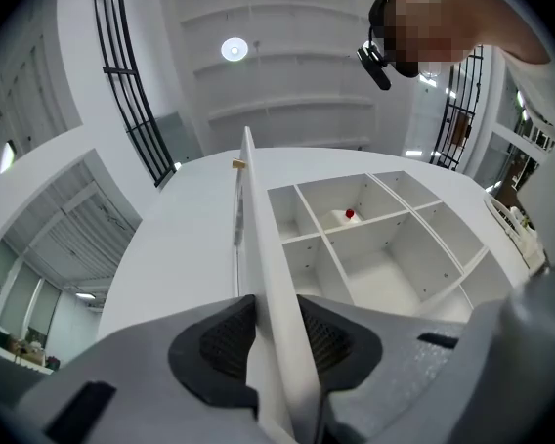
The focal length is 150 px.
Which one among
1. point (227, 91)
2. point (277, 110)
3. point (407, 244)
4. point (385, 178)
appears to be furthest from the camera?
point (277, 110)

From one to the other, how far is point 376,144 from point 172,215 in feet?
18.718

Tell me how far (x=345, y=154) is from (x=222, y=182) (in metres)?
1.385

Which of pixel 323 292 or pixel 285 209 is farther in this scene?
pixel 285 209

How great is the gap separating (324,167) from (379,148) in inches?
180.37

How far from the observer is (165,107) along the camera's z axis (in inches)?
80.96

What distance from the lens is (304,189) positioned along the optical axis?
0.694 m

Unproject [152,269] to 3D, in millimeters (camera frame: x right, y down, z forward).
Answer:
(-731, 277, 685)

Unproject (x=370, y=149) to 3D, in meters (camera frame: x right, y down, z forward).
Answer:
(3.169, -2.479, 4.274)

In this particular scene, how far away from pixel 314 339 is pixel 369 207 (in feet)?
2.702

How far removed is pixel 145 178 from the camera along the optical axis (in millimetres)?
1178

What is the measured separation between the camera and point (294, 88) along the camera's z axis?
3.238 m

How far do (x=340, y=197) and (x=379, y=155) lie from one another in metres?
1.326

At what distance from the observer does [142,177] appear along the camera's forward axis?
1.136 metres

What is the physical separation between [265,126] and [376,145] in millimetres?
3661

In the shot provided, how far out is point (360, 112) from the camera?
148.61 inches

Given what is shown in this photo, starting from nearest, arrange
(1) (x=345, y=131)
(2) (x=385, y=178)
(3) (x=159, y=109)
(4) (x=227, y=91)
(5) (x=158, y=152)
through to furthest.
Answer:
(2) (x=385, y=178) → (5) (x=158, y=152) → (3) (x=159, y=109) → (4) (x=227, y=91) → (1) (x=345, y=131)

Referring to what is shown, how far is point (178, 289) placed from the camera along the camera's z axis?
0.588 metres

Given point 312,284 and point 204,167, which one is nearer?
point 312,284

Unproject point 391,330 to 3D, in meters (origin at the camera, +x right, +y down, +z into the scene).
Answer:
(0.049, 0.046, 0.045)

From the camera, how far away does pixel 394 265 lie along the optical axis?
1.870 feet

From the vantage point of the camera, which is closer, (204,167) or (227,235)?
(227,235)

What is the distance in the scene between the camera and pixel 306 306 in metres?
0.089
